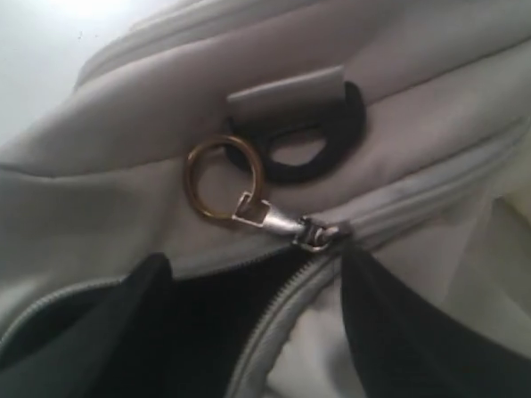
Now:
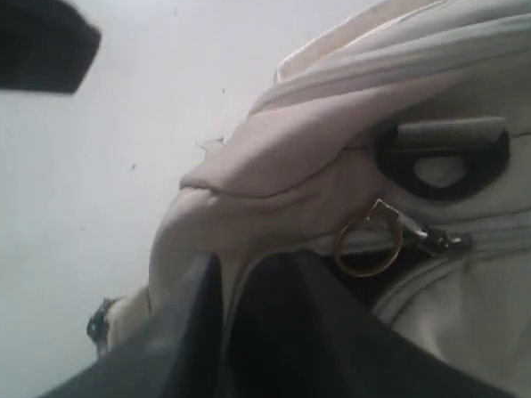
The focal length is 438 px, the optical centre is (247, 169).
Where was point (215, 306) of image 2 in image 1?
on the gripper
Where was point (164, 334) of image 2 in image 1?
on the gripper
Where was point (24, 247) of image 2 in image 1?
out of view
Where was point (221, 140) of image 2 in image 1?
hidden
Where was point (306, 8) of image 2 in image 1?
hidden
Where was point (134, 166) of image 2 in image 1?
hidden
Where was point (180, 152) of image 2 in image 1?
hidden
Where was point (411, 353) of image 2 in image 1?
on the gripper
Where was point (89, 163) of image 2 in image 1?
out of view
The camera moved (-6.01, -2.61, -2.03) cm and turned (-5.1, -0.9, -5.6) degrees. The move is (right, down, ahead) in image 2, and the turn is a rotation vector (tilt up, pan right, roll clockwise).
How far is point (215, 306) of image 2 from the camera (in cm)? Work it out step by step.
In image 1: it moves with the camera, so can't triangulate
Depth ≈ 10.6 cm
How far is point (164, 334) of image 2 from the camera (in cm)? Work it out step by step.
In image 1: it moves with the camera, so can't triangulate
Depth ≈ 7.9 cm
